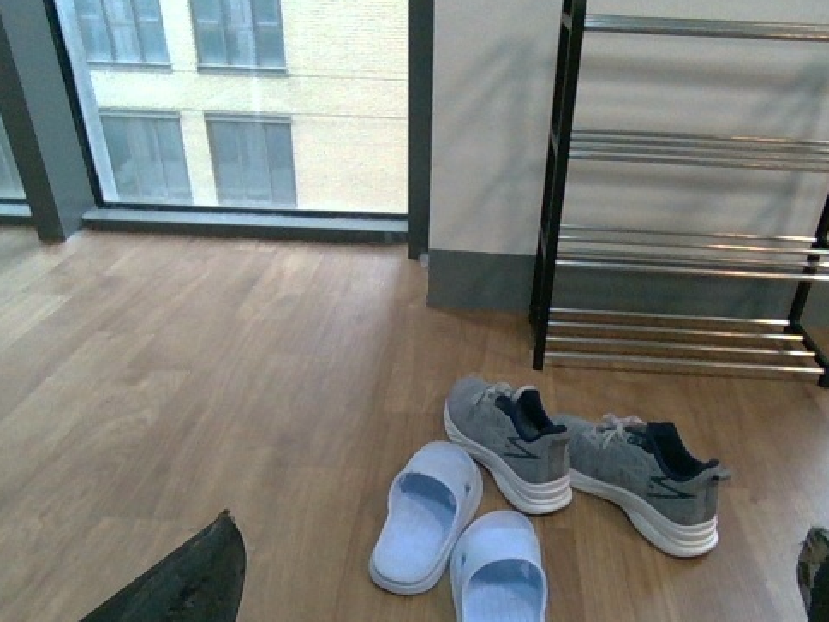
Query: Grasp planning: width of the grey sneaker @ [499, 422] in m?
Result: I'd put it at 0.11 m.
Query: From the camera, how far is the grey sneaker @ [499, 422] in m?
Result: That's 0.89 m.
Query: distance from camera to the rack in m?
Result: Estimated at 1.28 m.
Query: how far between the rack @ [708, 256] and the grey sneaker @ [499, 422]
Answer in m.
Result: The distance is about 0.64 m.
